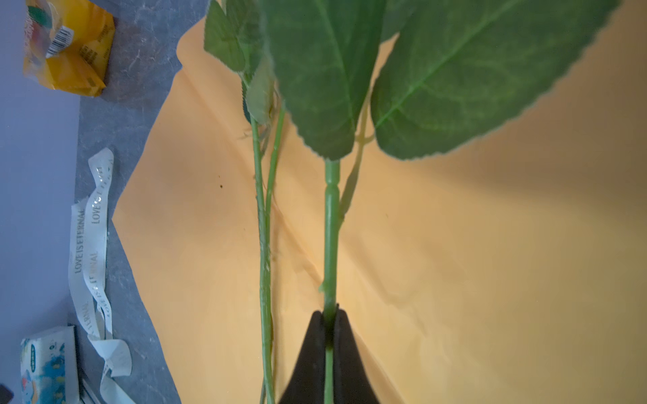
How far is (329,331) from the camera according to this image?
0.085 meters

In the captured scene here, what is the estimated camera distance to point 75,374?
461mm

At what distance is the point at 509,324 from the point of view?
0.143 m

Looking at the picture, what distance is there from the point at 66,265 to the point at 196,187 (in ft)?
1.563

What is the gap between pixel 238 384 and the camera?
0.255m

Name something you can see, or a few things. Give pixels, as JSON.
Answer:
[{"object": "tissue pack", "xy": [47, 364]}]

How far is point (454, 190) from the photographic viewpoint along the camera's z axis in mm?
155

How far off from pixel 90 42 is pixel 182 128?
0.241m

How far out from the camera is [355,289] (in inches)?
7.43

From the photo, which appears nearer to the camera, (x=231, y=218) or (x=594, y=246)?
(x=594, y=246)

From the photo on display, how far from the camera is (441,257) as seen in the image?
15.9 cm

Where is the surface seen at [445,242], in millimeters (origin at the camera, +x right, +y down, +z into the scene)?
(83, 32, 159)

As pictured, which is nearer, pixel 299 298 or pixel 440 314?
pixel 440 314

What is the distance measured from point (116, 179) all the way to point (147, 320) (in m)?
0.222

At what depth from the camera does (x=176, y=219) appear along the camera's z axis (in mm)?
302

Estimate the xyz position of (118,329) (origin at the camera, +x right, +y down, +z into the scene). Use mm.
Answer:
(-356, 216, 387)

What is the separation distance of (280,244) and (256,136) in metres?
0.100

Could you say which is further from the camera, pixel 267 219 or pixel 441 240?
pixel 267 219
